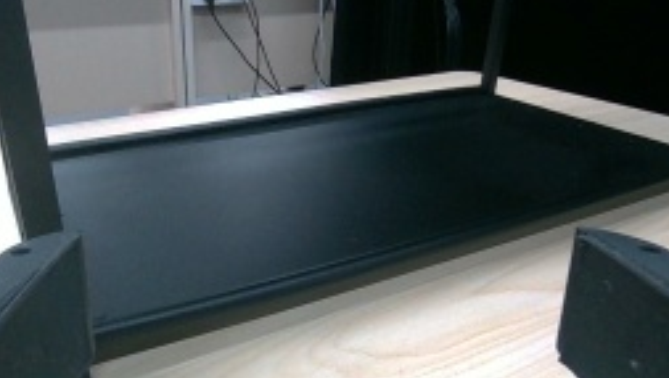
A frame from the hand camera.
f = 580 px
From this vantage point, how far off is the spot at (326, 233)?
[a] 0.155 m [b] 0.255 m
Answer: b
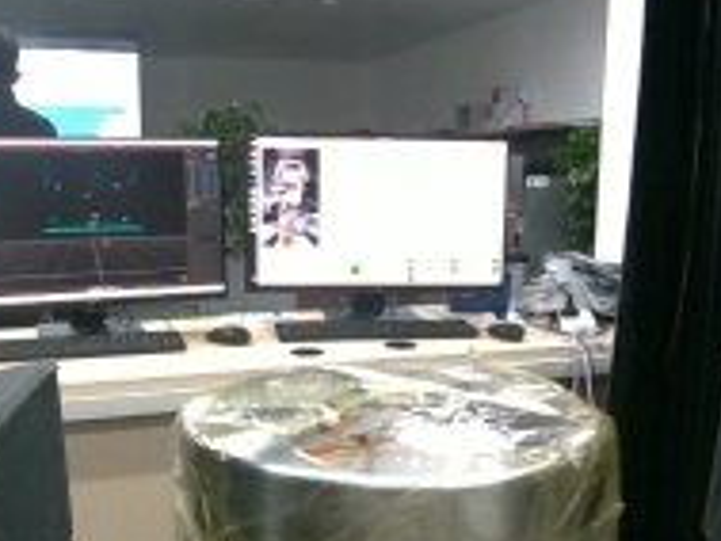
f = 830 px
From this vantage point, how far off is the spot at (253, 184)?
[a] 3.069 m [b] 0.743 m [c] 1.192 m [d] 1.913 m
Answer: d
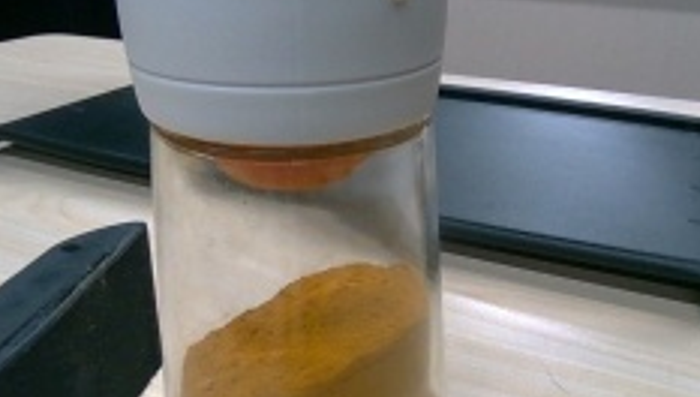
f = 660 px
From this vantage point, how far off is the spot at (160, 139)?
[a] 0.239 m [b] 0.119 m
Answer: b
